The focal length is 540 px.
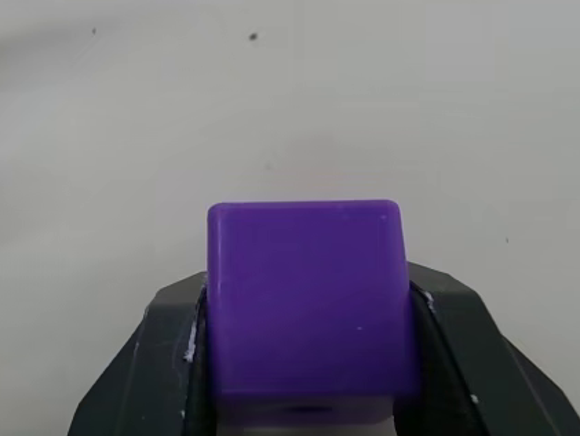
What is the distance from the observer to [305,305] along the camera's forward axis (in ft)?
0.242

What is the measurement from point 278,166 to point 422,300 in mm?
63

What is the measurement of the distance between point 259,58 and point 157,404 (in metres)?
0.113

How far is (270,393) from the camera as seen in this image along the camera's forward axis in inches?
2.75

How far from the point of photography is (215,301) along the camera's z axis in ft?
0.242

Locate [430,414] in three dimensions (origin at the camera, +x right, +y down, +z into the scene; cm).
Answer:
(1.8, 2.6, 7.0)

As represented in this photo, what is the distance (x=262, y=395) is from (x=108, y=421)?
20 mm

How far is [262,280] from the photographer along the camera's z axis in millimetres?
75

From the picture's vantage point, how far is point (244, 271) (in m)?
0.076

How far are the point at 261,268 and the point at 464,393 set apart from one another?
3.1 centimetres

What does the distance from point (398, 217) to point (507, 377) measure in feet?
0.092

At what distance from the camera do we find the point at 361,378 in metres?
0.071

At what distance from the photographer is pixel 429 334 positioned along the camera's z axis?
0.071m

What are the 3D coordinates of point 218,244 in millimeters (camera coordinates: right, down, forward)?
(-11, 4, 78)

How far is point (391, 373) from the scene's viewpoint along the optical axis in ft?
0.236

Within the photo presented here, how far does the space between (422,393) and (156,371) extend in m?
0.036

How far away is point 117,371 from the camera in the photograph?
6.3cm

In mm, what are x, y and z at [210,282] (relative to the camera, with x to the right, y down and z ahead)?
(-11, 9, 76)
